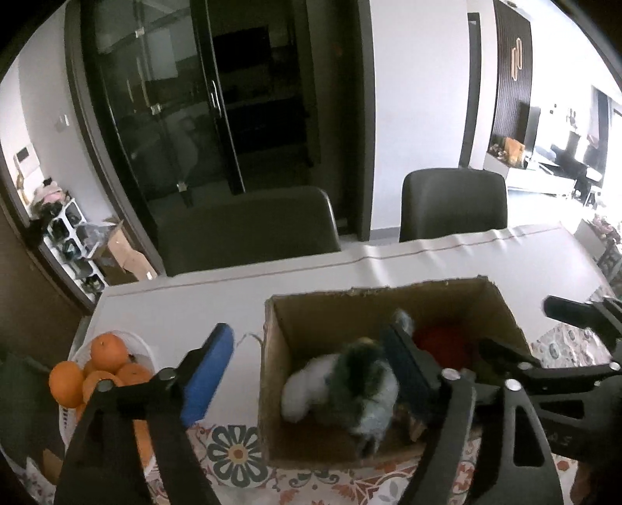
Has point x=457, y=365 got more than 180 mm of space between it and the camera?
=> Yes.
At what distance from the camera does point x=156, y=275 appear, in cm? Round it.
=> Point x=156, y=275 is at a depth of 149 cm.
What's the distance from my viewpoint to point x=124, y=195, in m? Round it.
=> Point x=124, y=195 sits 1.14 m from the camera.
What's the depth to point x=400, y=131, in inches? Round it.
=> From where the picture was taken, point x=400, y=131 is about 42 in away.
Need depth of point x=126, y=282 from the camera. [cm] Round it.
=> From the viewpoint of this photo, point x=126, y=282 is 129 cm away.
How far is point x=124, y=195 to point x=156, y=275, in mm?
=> Measured point to point, point x=124, y=195 and point x=156, y=275 are 627 mm apart.
